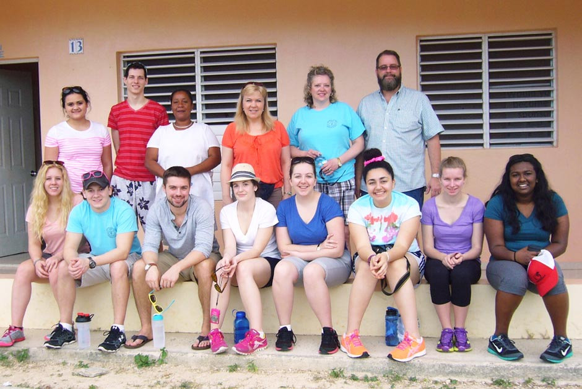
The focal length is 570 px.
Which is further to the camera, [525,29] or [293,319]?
[525,29]

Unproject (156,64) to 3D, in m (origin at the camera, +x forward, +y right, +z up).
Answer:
(6.16, -1.45, 1.39)

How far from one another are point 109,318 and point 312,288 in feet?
5.45

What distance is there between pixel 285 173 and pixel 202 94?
228 cm

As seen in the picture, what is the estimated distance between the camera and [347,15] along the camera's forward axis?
568 cm

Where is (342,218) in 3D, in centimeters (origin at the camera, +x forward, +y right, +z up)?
(385, 34, -16)

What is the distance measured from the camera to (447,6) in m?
5.55

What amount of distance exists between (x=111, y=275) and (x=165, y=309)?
1.65 feet

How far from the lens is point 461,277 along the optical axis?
3.58m

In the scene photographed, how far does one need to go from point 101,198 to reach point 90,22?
2.94m

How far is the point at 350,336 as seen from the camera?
3549 millimetres

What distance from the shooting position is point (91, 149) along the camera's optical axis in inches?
176

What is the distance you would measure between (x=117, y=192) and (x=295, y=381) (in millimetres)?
2141

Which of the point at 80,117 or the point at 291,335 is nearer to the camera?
the point at 291,335

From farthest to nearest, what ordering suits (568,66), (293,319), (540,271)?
(568,66), (293,319), (540,271)

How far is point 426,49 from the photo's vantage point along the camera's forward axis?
572 centimetres

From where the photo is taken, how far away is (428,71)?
573 cm

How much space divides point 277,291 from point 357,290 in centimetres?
51

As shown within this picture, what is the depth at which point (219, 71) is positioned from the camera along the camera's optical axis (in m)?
6.08

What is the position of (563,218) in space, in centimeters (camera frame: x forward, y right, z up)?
(360, 171, -15)

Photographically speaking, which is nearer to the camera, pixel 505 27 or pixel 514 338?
pixel 514 338

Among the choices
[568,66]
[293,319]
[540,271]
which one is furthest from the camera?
[568,66]

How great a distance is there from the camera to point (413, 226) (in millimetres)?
3641
